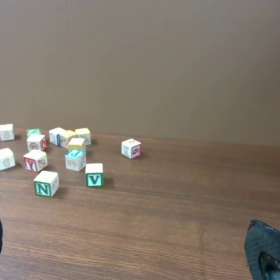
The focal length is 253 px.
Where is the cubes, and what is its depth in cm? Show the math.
Location: (46, 184)
Endpoints: (34, 184), (59, 184)
Span in pixels = 59 − 34 = 25 px
Actual span ≈ 3.9 cm
Distance from the camera = focal length × actual span ÷ span in pixels = 253 × 3.9 ÷ 25 = 39.5 cm
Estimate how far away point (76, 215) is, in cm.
37.8
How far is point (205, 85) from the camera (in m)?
0.572
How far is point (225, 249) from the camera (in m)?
0.325
